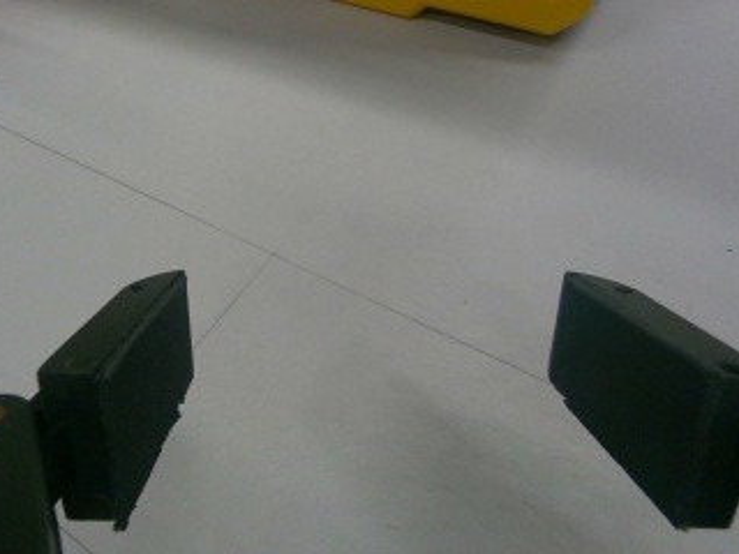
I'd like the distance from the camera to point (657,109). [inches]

8.4 inches.

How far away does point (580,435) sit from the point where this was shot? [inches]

5.2 inches.

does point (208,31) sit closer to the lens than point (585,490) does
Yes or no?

No.

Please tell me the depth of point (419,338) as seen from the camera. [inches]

5.8 inches.

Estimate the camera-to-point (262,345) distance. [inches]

5.6 inches.

